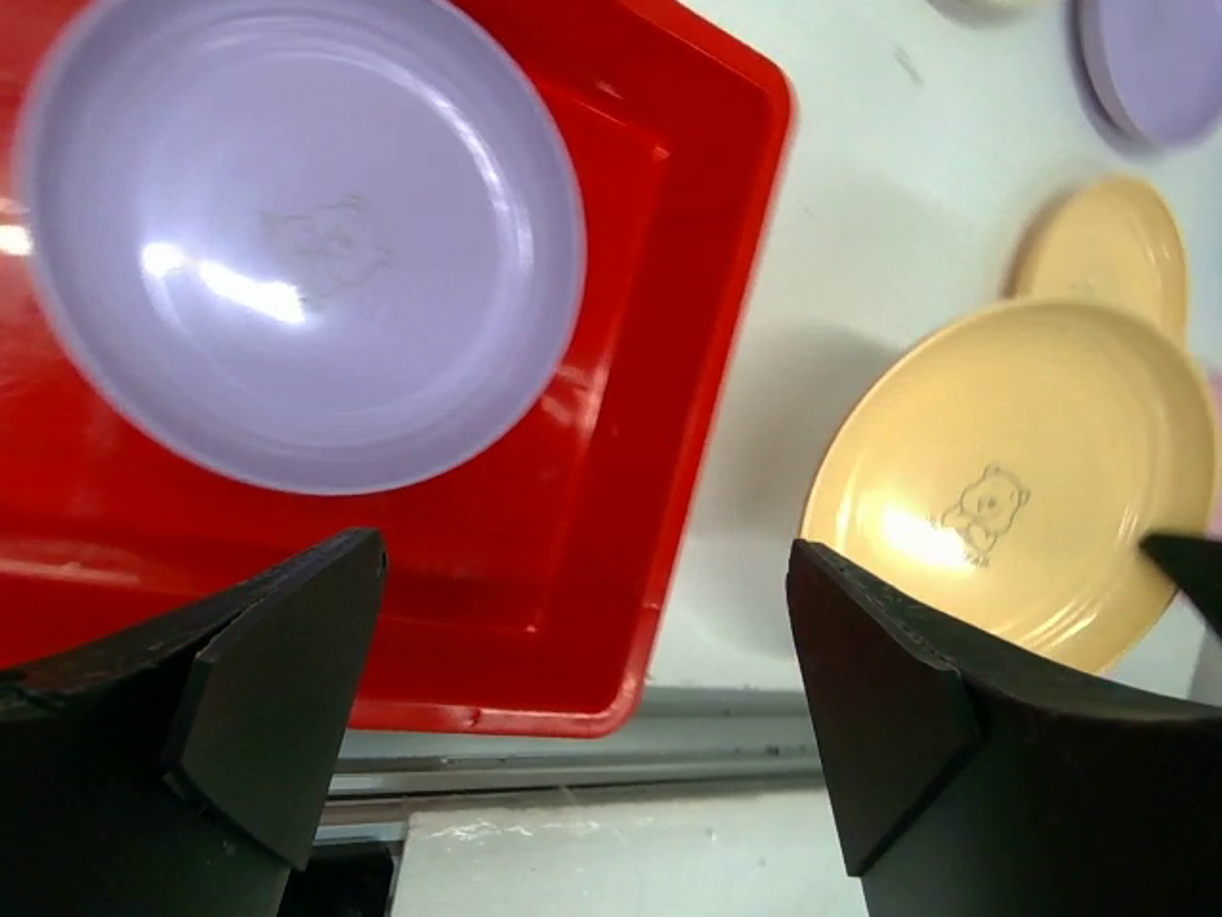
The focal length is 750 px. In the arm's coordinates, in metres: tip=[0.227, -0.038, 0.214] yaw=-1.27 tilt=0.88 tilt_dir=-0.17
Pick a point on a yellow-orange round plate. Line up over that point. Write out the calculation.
Yellow-orange round plate: at (999, 476)
Spot straight below the gripper: (393, 459)
Offset right in the image ~ 0.247 m
Offset up in the image ~ -0.011 m
Image right, in the arm's axes = (cos(yaw), sin(yaw)) = (cos(-1.27), sin(-1.27)) = (0.296, -0.955)
Image up, in the arm's axes = (-sin(yaw), cos(yaw)) = (0.955, 0.296)
Move = offset right * image right + offset up * image up = 0.247 * (0.296, -0.955) + (-0.011) * (0.955, 0.296) = (0.063, -0.239) m
New position = tip + move = (0.227, -0.038) + (0.063, -0.239) = (0.290, -0.277) m
Distance to move = sqrt(0.063**2 + (-0.239)**2) = 0.247 m
Lined up before the move (within 0.02 m)? 0.247 >= 0.02, so no
